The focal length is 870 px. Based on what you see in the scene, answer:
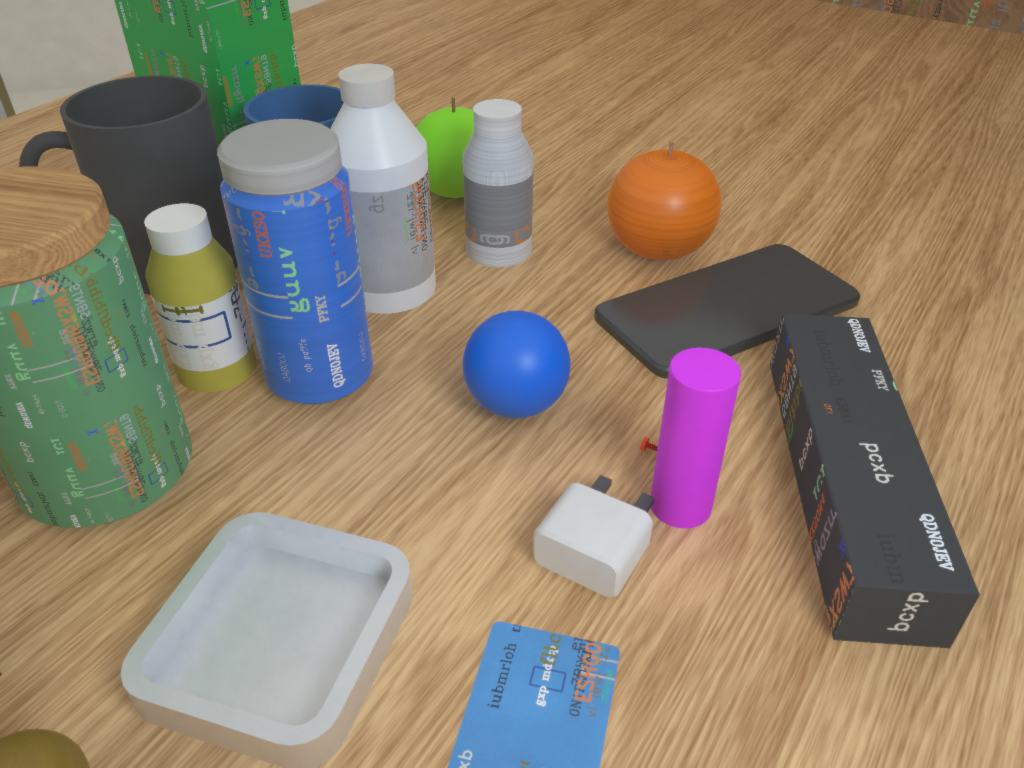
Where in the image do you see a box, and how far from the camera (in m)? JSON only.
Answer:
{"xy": [867, 489], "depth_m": 0.374}

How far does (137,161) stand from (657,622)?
1.257ft

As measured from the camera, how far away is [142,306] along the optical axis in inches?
14.87

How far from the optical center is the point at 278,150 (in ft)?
1.30

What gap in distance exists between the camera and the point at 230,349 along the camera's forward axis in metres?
0.47

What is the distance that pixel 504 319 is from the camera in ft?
1.44

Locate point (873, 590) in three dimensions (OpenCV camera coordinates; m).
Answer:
(0.140, 0.080, 0.337)

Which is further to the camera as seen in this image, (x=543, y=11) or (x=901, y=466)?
(x=543, y=11)

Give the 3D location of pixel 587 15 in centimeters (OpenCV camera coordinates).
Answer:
(8.7, -42.5, 100.1)

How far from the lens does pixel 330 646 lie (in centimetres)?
35.4

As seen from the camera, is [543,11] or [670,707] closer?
[670,707]

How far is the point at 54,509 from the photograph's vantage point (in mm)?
391

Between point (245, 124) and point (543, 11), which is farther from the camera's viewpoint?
point (543, 11)

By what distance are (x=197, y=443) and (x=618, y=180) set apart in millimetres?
306

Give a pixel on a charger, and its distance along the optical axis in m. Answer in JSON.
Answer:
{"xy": [594, 537], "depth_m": 0.370}

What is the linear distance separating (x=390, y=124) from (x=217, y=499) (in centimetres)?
22.2

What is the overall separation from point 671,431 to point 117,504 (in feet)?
0.83

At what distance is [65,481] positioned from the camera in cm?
38.0

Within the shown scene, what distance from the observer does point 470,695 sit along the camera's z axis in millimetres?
339
